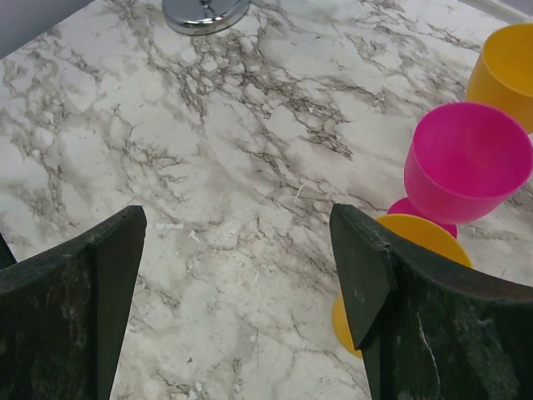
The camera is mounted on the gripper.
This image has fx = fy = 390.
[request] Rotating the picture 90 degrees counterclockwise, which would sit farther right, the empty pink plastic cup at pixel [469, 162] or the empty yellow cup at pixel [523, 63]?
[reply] the empty pink plastic cup
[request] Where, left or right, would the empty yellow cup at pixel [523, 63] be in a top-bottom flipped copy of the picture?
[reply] right
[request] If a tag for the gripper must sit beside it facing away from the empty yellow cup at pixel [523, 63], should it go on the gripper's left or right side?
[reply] left
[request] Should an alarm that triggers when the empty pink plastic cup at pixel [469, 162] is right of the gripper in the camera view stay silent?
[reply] no
